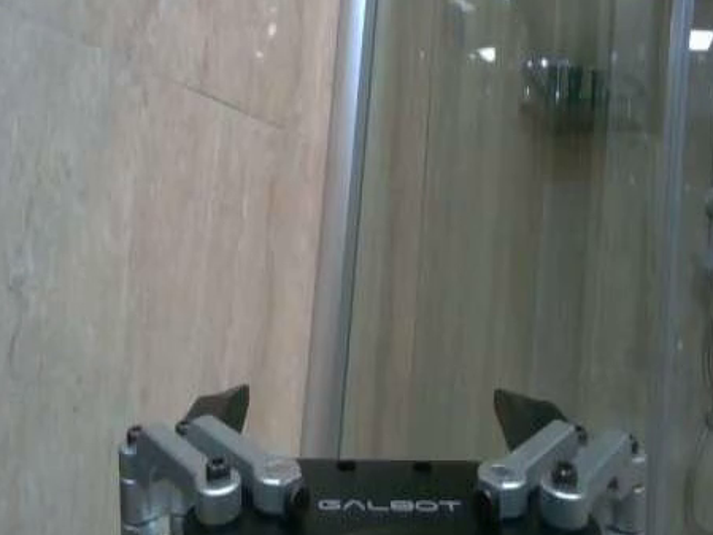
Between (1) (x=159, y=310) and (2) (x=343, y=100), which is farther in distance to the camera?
(2) (x=343, y=100)

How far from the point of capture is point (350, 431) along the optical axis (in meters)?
0.649

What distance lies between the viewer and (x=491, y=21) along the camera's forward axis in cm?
59.0

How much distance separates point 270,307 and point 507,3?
381mm

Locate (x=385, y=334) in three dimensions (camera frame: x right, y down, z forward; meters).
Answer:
(0.034, 0.059, 0.631)

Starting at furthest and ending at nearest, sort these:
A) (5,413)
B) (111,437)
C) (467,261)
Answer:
(467,261)
(111,437)
(5,413)

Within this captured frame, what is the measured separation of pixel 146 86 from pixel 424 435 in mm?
402

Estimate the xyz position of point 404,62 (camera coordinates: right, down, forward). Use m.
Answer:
(0.061, -0.198, 0.652)

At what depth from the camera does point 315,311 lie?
0.662 meters

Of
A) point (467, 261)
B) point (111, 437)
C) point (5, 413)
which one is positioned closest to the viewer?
point (5, 413)

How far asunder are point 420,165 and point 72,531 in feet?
1.487

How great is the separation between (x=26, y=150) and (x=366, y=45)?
41.6cm

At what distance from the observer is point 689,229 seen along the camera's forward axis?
0.464 m

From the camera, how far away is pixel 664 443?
18.12 inches

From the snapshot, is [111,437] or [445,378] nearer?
[111,437]

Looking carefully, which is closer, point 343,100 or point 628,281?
point 628,281

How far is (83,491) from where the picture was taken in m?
0.453

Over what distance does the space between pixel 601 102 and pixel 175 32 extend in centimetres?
42.5

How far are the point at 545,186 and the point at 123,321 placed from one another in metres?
0.429

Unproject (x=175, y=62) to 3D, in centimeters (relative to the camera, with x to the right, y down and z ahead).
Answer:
(-17.7, -15.0, 49.1)

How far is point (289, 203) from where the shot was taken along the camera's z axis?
0.626m

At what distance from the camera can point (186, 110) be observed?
50.4cm

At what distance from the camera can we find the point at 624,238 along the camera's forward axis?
492 mm
